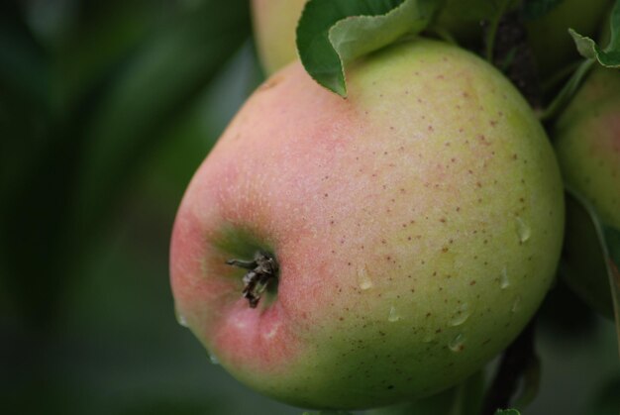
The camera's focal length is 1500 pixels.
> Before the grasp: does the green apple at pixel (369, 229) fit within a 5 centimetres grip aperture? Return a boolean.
False
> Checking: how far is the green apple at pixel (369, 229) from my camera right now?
~27.3 centimetres
